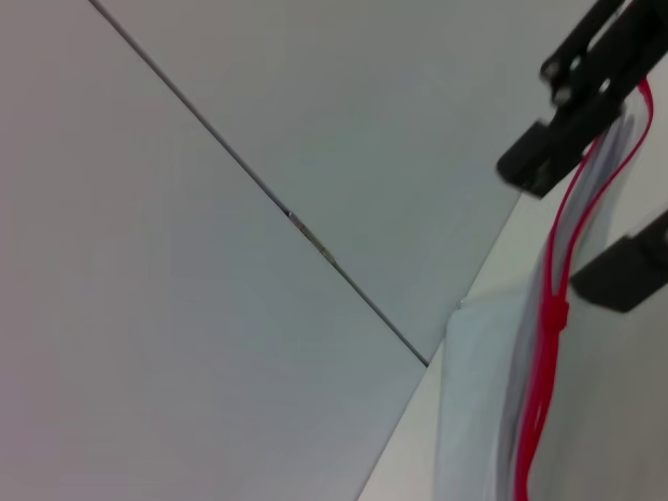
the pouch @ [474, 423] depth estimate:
399 mm
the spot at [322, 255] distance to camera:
400 mm
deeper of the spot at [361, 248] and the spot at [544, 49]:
the spot at [544, 49]
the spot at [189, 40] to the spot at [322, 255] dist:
143 mm
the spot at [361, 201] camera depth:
420 mm
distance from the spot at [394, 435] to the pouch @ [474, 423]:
60 mm
